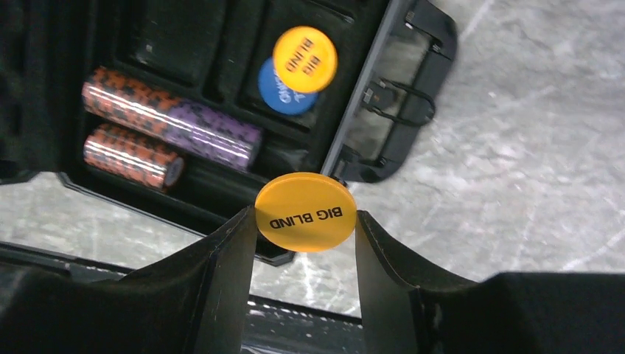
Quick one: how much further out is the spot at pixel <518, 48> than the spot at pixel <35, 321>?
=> 210 mm.
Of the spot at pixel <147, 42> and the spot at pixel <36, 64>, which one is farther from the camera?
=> The spot at pixel <147, 42>.
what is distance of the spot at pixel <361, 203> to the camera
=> 302 mm.
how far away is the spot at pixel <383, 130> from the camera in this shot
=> 276 mm.
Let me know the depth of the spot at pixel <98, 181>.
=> 273 mm.
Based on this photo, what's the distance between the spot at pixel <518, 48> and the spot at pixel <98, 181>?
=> 361 mm.
